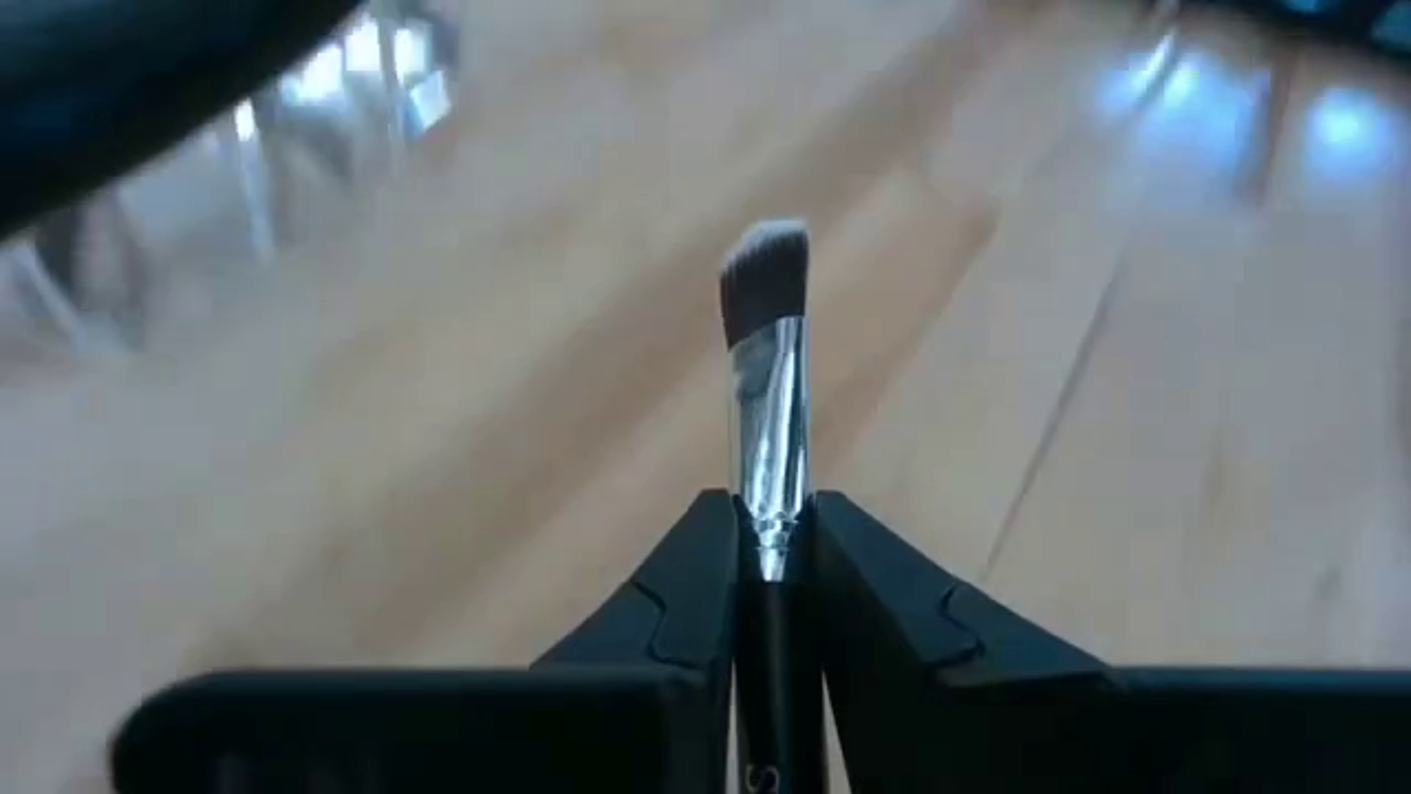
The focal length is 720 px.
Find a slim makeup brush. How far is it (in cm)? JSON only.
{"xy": [781, 684], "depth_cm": 8.4}
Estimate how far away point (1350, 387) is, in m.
0.229
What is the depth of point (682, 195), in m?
0.253
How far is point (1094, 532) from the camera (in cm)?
18.3
